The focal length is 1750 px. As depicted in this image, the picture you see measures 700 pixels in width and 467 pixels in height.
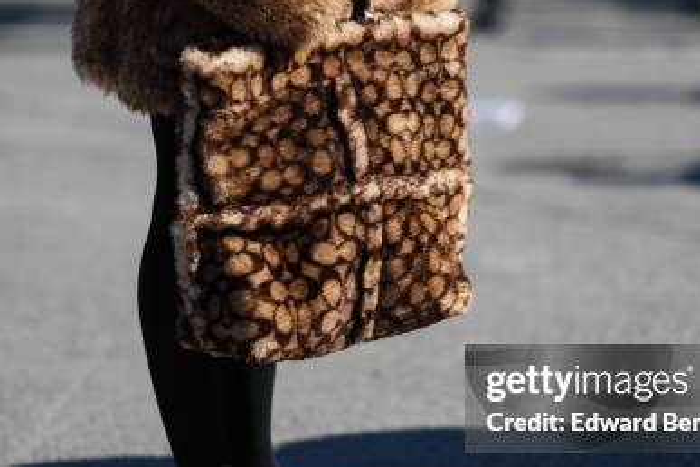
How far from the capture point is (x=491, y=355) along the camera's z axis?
5017 millimetres

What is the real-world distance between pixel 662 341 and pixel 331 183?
7.18 feet

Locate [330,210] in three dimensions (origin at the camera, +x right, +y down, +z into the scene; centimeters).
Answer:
(-4, -4, 315)

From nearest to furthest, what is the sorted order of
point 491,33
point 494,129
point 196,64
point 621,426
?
point 196,64, point 621,426, point 494,129, point 491,33

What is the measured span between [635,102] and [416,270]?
258 inches

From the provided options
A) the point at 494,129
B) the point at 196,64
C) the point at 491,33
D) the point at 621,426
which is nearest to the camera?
the point at 196,64

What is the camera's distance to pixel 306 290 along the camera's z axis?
3.13 meters

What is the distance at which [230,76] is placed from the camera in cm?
302

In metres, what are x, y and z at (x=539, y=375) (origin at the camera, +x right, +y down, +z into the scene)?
(0.51, 0.38, 4.72)

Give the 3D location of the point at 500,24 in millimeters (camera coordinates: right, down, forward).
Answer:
(1088, -1513, 12741)

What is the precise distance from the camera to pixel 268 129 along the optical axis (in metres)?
3.08

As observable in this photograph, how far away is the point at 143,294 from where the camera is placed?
3.27m

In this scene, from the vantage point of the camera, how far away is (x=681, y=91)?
992cm

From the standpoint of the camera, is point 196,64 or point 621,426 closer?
point 196,64

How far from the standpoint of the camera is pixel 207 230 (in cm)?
305

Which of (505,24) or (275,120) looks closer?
(275,120)

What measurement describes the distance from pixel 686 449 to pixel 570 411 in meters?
0.35

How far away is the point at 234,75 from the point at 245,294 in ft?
1.25

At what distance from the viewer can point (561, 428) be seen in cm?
436

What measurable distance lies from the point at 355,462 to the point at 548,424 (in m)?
0.52

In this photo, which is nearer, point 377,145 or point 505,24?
point 377,145

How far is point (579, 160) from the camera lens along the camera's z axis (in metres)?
8.12

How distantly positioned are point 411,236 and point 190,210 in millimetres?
451
